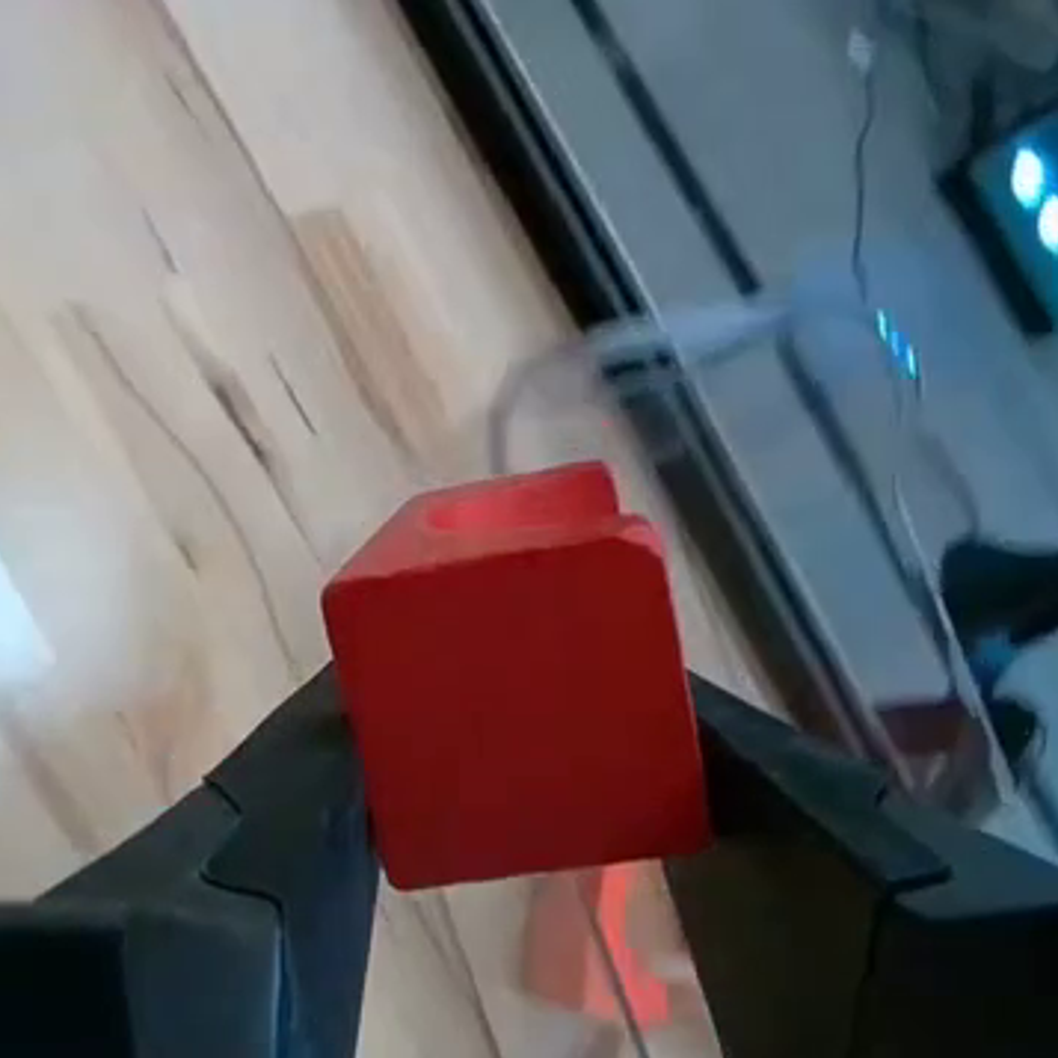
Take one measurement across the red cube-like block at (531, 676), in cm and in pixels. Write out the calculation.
Physical span ≈ 2.9 cm
Endpoints: (349, 713), (680, 647)
Apparent span = √((680 - 349)² + (713 - 647)²) = 338 px
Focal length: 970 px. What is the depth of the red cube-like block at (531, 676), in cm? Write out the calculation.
Distance = focal length × physical span / apparent span = 970 × 2.9 / 338 = 8.3 cm
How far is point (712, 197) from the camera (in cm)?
176.9
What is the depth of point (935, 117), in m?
2.410
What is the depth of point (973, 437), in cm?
212.1
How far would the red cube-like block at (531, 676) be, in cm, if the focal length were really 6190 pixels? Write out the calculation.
Distance = focal length × physical span / apparent span = 6190 × 2.9 / 338 = 53.1 cm
